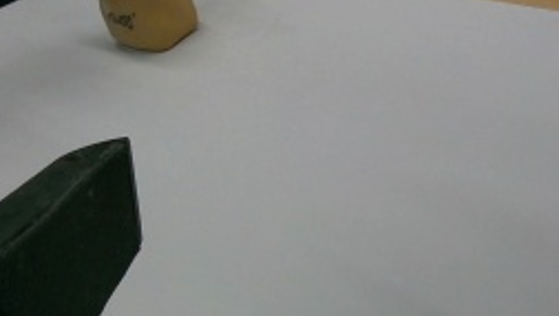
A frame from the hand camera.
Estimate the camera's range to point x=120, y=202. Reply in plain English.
Point x=120, y=202 has a depth from the camera of 8.5 centimetres.
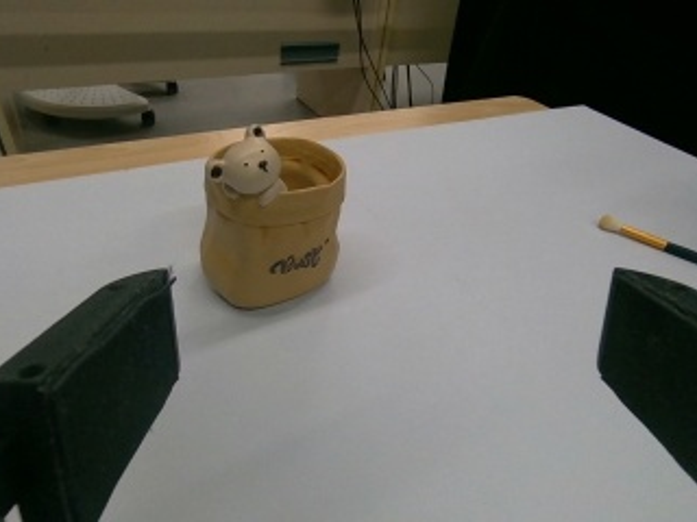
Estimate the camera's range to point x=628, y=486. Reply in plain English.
Point x=628, y=486 has a depth from the camera of 21.6 centimetres.
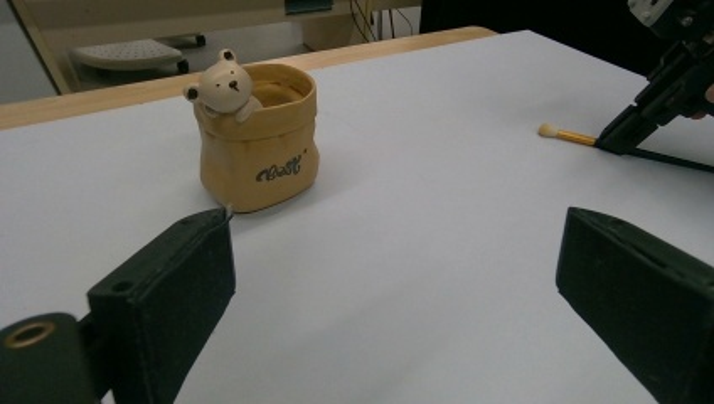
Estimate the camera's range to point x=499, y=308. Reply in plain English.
Point x=499, y=308 has a depth from the camera of 21.1 centimetres.
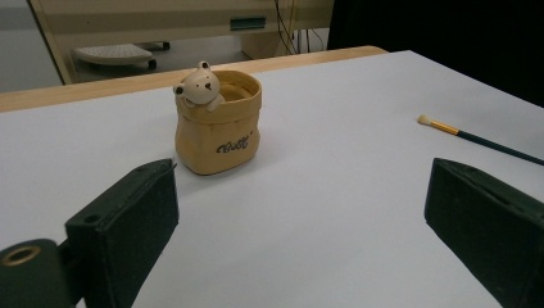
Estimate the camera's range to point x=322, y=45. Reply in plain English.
Point x=322, y=45 has a depth from the camera of 202.0 centimetres.
